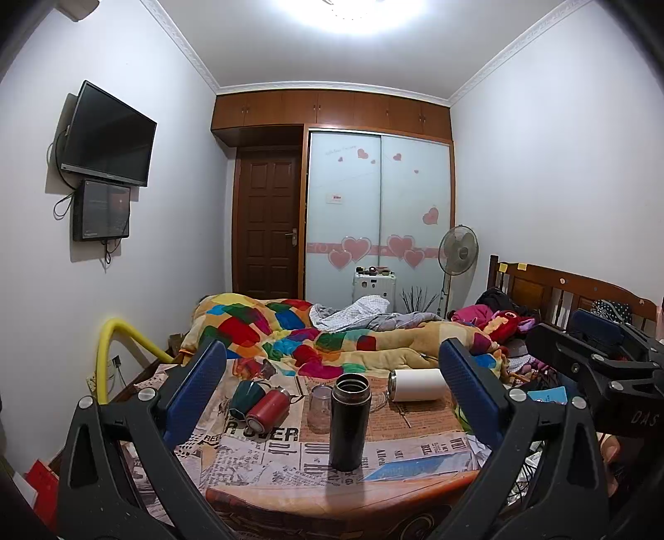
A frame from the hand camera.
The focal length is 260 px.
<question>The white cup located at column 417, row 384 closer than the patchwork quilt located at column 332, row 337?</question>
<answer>Yes.</answer>
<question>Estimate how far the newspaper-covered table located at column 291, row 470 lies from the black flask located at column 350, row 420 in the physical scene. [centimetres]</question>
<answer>17.9 centimetres.</answer>
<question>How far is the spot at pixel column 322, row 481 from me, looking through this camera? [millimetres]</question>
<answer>334 millimetres.</answer>
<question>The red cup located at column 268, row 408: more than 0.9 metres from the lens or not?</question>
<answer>No.</answer>
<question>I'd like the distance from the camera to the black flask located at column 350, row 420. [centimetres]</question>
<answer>33.2 centimetres.</answer>
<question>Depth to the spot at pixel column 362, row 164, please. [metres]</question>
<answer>2.320 metres.</answer>
